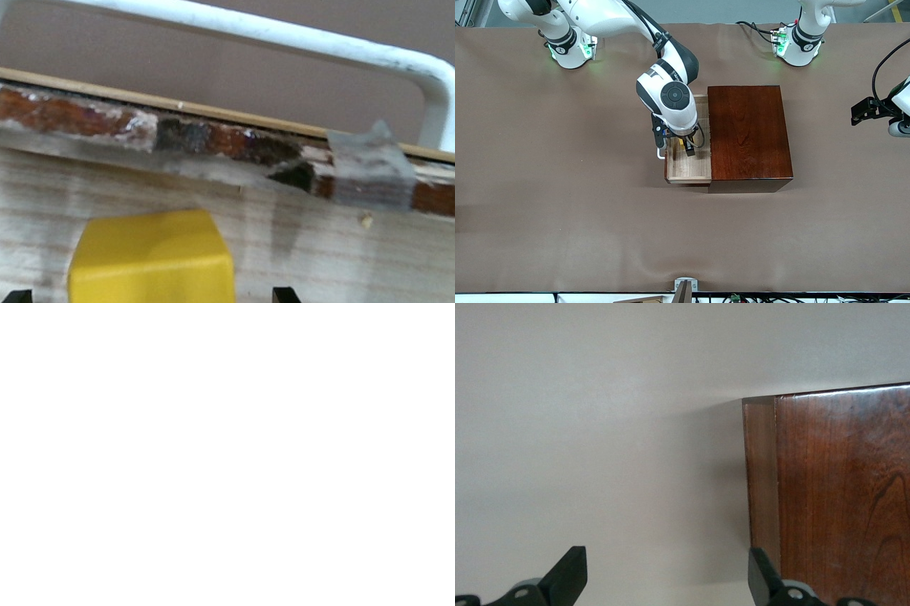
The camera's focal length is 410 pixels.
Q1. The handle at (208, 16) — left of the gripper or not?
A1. No.

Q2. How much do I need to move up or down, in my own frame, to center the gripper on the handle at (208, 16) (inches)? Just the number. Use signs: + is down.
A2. -4.1

